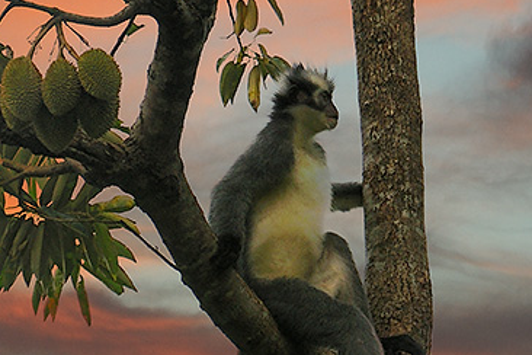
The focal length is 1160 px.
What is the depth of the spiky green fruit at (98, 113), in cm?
435.5
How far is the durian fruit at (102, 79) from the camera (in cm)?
424.2
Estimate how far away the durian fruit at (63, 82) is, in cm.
425.4
